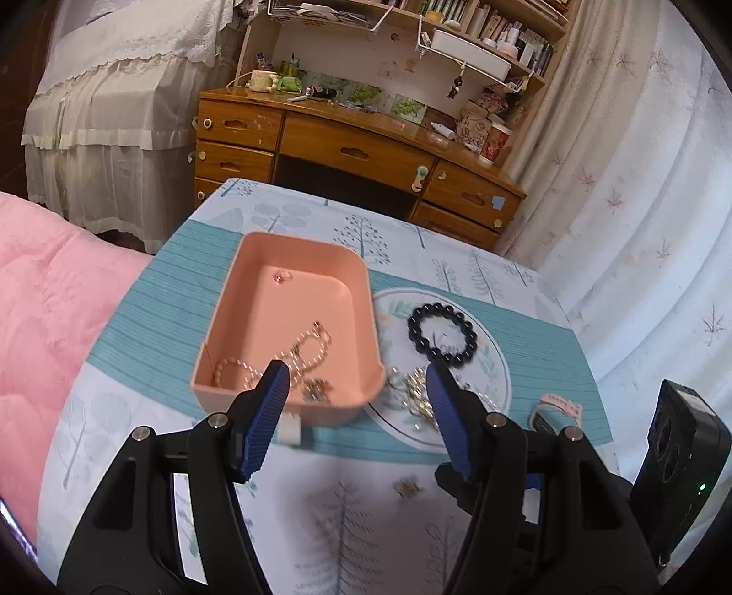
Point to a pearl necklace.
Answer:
(297, 366)

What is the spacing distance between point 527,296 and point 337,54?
1296 mm

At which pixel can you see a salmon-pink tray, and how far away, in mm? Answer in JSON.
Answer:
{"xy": [320, 408], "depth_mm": 170}

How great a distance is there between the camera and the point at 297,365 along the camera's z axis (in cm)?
22.8

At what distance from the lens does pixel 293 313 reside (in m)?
0.27

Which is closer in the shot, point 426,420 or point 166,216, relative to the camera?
point 426,420

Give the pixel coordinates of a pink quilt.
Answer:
(51, 298)

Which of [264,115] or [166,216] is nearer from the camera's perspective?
[264,115]

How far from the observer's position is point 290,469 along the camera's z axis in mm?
169

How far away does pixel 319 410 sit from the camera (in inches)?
6.78

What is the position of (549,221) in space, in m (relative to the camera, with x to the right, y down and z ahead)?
(0.587, -0.207, 0.708)

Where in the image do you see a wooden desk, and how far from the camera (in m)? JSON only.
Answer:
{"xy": [357, 151], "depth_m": 0.812}

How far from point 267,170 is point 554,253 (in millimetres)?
937

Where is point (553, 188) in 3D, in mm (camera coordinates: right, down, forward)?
(622, -320, 703)

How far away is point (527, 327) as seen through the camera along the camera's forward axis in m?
0.38

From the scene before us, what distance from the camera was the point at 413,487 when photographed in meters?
0.18

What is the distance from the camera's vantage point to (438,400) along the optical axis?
0.10 meters

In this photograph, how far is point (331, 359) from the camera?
247 millimetres

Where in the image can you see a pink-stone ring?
(282, 276)

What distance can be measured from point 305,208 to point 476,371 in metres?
0.33

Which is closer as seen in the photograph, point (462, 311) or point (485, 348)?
point (485, 348)

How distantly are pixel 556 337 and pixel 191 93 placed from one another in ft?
4.28
